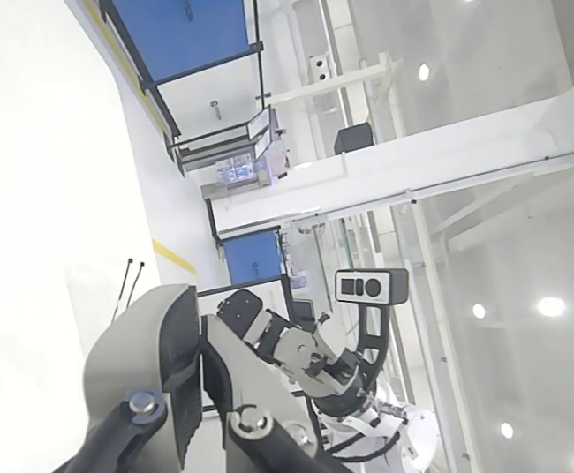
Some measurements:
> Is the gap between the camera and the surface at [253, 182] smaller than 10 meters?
Yep
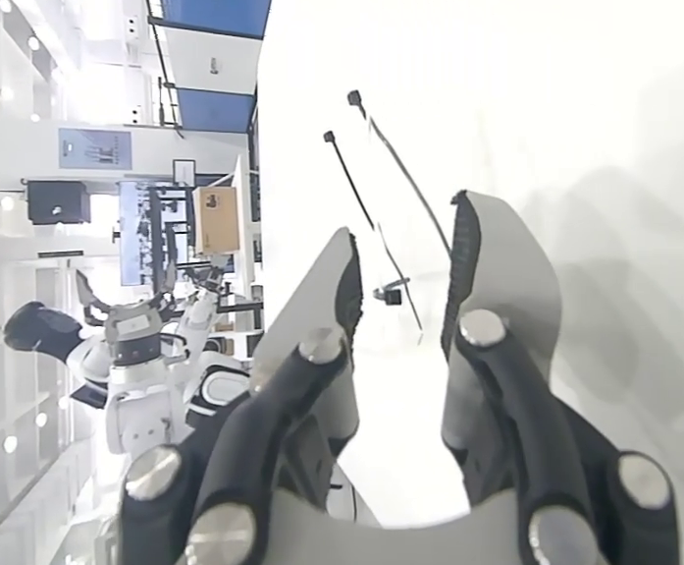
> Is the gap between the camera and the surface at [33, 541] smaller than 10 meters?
Yep
